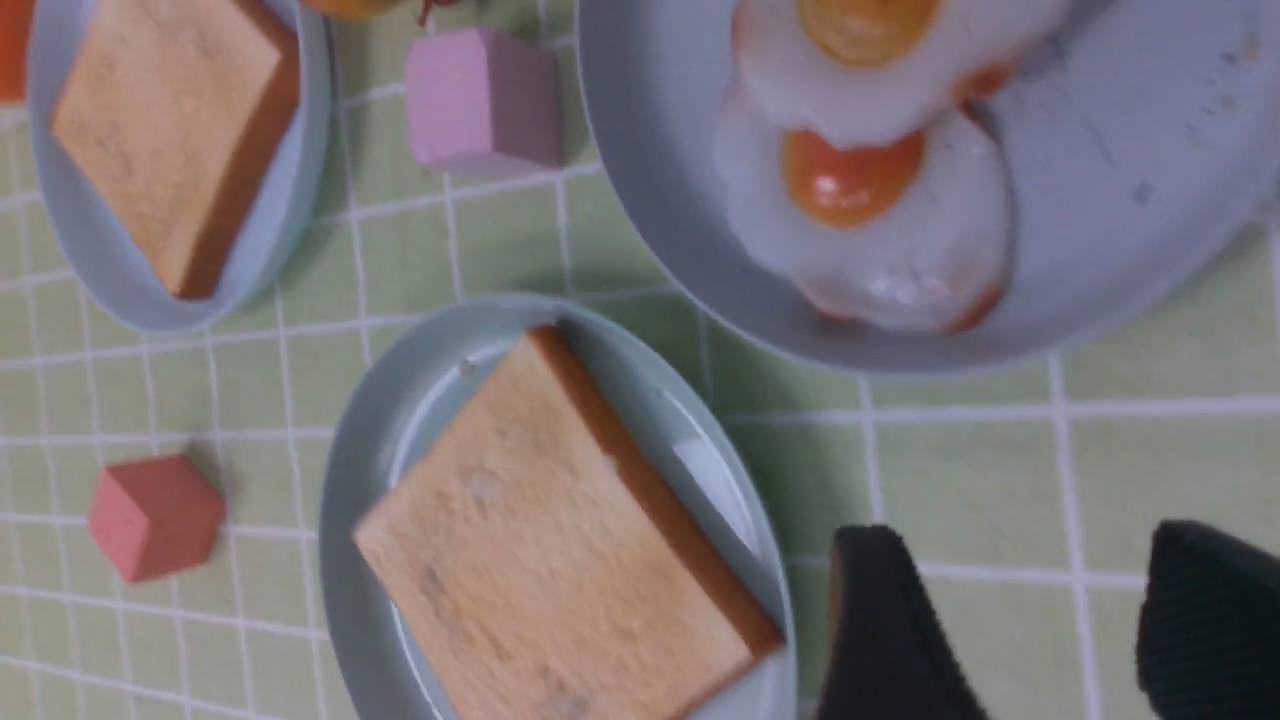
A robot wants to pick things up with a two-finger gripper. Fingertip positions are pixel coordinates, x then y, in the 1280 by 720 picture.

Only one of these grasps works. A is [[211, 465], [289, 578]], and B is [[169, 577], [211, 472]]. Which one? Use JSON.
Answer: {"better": "B", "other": "slips"}

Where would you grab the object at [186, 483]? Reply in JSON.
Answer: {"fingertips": [[168, 603], [205, 434]]}

